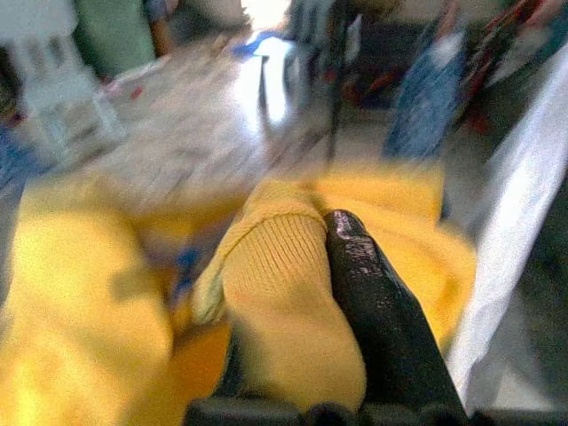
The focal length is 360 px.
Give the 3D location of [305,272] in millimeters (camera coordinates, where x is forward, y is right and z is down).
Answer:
(65, 4, 12)

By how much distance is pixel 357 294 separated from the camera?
63mm

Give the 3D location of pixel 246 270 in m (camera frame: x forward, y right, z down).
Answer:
(0.067, -0.007, 0.012)

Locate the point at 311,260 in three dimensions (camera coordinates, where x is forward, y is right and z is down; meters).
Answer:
(0.067, 0.005, 0.010)

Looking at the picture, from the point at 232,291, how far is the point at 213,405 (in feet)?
0.062

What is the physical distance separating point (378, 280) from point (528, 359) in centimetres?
106.7

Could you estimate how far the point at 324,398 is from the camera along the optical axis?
0.063m

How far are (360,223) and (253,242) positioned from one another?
0.026 metres

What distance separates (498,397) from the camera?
0.835 metres

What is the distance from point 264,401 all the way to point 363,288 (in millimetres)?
25

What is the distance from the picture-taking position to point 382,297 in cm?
6.2

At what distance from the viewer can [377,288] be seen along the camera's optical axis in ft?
0.207

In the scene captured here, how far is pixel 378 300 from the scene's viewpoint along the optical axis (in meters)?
0.062

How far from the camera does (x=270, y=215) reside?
0.075 meters

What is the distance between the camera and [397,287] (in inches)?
2.54

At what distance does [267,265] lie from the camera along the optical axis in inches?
2.61
